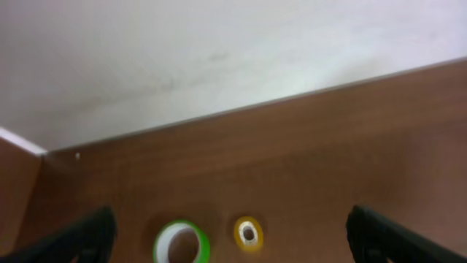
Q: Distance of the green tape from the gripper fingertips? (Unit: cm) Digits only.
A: 37.4
